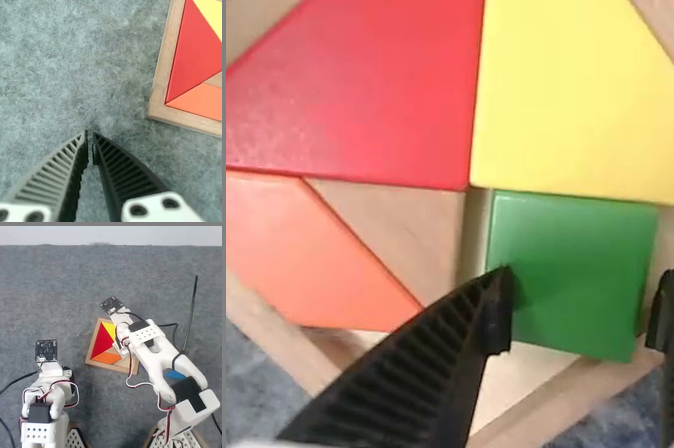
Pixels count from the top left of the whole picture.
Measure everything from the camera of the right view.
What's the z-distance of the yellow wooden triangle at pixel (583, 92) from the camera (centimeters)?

11.4 cm

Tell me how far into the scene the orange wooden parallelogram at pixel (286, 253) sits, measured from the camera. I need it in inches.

4.8 in

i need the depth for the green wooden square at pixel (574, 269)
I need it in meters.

0.121 m

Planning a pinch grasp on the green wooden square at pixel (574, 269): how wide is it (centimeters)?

3.5 cm

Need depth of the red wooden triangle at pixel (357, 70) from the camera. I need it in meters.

0.112 m

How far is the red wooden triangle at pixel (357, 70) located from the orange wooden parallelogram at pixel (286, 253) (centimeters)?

4.5 cm

